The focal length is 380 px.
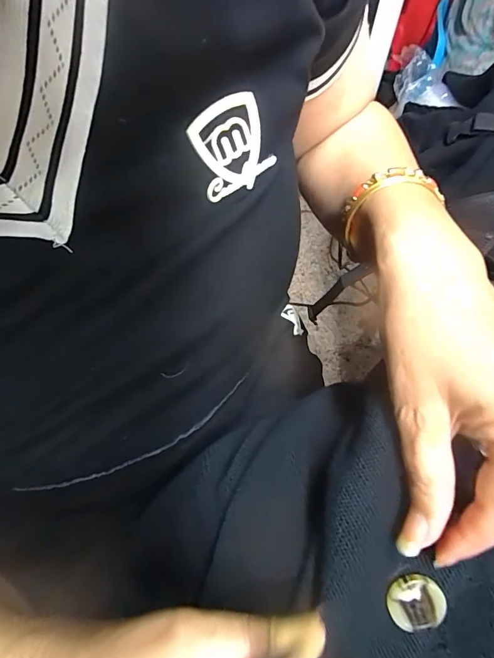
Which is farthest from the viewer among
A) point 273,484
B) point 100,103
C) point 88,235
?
point 273,484

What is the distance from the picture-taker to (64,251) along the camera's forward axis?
15.0 centimetres

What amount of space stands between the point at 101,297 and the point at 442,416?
0.149 m

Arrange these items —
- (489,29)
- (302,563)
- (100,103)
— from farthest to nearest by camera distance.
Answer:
1. (489,29)
2. (302,563)
3. (100,103)

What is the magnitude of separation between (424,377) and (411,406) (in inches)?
0.57

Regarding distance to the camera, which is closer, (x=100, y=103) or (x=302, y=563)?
(x=100, y=103)

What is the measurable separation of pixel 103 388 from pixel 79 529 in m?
0.221

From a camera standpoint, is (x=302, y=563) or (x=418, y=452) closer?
(x=418, y=452)

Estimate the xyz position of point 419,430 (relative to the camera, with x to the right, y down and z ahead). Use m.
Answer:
(0.073, 0.043, 0.163)

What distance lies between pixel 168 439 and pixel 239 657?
0.125m

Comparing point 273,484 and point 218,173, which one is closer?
point 218,173

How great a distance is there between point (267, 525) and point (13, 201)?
19.8 cm

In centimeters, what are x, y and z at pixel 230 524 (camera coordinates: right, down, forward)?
(-1.0, 11.2, 22.1)

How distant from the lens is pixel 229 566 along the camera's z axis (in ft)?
0.696

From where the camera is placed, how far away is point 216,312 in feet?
0.618

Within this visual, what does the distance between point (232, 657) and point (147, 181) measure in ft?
0.628

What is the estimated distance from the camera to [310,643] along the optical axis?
0.157m

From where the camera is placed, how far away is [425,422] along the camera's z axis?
0.161 meters

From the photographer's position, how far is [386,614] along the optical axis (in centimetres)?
18.8

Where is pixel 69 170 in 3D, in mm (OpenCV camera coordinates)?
(-62, -56, 135)

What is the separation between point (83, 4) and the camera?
0.362ft

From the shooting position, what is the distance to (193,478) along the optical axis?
26.1 cm

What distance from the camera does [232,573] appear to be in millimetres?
210
